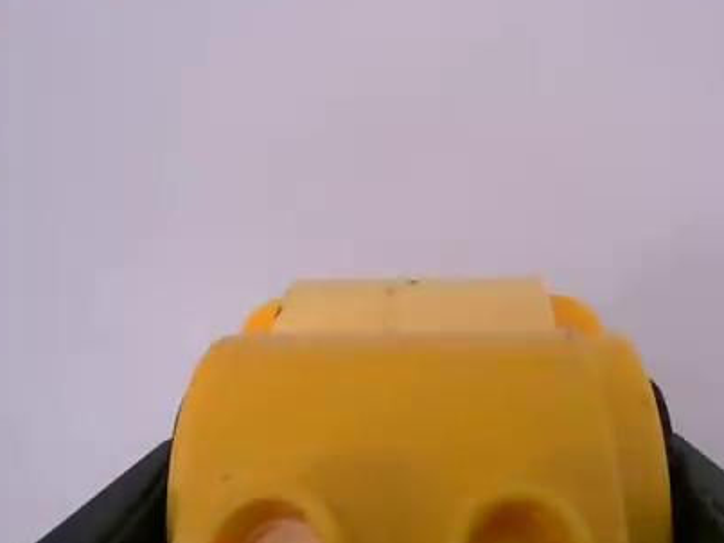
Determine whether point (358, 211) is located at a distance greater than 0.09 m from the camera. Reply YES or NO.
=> YES
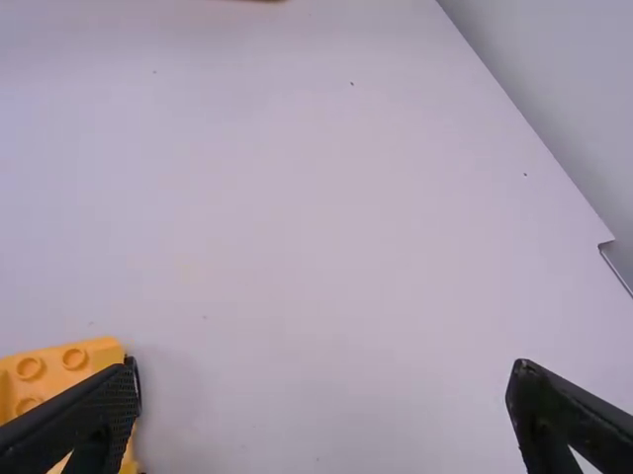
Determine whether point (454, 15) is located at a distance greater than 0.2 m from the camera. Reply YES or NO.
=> YES
